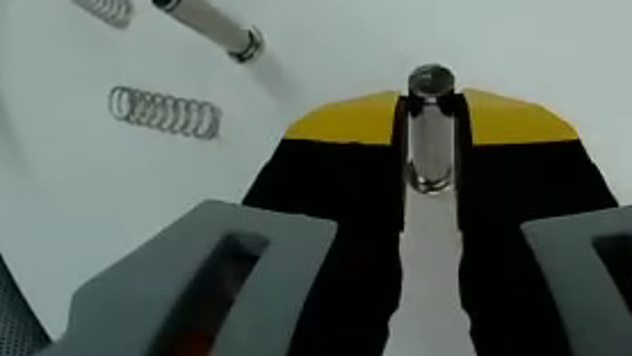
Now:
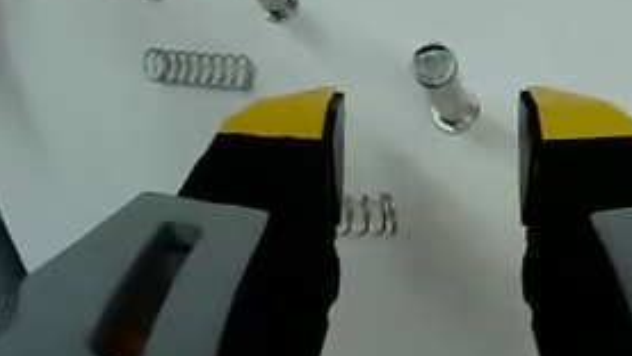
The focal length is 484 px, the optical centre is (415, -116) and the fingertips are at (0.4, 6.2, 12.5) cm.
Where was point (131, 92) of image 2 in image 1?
[100, 127]
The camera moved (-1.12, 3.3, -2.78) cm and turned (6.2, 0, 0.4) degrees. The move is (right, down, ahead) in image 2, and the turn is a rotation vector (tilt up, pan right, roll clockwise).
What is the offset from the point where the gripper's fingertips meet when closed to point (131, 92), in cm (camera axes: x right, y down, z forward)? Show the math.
Match in image 1: (100, 127)
Lens distortion: too large to triangulate
Depth ≈ 18.2 cm
Right of the camera ≈ -13.3 cm
Down from the camera ≈ 9.7 cm
Offset = (right, down, depth) − fingertips = (-13.3, 9.7, 18.2) − (0.4, 6.2, 12.5) = (-13.7, 3.5, 5.7) cm
Would closing now pinch that exact spot? no
